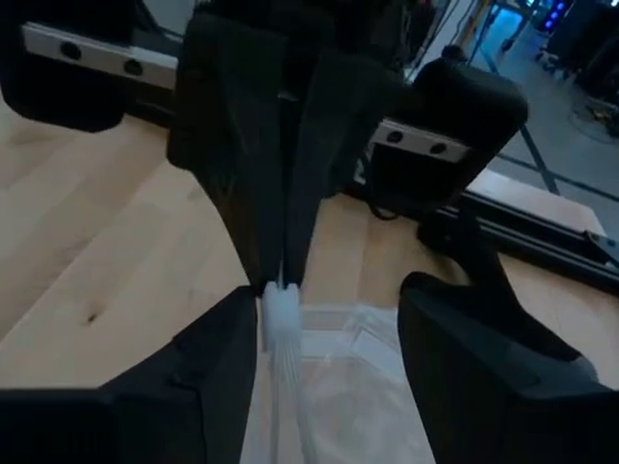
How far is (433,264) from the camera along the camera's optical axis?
41.9 centimetres

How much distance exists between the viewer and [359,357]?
313mm

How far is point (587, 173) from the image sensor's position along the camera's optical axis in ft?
8.855

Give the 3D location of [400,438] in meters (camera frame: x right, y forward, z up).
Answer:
(0.060, 0.279, -0.136)

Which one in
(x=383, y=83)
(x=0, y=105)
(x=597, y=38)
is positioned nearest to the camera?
(x=383, y=83)

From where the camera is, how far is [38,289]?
0.893ft

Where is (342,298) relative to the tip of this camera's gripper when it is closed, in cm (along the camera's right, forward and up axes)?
(2.3, 24.2, -3.6)

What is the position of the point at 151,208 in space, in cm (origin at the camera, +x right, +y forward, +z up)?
(-13.8, 35.9, 2.1)

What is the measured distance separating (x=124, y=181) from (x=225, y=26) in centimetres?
28.6

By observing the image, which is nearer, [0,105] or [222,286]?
[222,286]

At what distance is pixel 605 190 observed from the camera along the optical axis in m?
2.588

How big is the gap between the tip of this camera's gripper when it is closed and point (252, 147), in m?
0.049

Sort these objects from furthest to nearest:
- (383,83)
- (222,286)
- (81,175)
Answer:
(81,175), (222,286), (383,83)

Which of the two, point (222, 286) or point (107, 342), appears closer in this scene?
point (107, 342)

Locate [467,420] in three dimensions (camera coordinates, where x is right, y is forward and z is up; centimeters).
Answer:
(2.7, 7.3, -3.2)

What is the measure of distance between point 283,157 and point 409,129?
0.071 meters

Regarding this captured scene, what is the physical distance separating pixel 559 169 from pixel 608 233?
57.1 cm

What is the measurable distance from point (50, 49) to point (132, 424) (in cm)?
14.0

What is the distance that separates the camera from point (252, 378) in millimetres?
98

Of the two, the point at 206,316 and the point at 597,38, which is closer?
the point at 206,316

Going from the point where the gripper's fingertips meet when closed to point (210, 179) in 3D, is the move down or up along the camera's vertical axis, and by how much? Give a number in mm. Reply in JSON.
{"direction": "up", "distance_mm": 37}

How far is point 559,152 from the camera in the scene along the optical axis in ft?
9.259

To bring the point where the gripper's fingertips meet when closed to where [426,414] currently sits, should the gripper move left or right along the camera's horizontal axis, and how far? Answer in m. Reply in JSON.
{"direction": "right", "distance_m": 0.021}

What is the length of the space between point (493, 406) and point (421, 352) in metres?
0.025

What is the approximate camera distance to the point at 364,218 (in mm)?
441

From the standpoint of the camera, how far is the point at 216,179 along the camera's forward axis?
144mm

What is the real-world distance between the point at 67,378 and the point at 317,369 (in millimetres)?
160
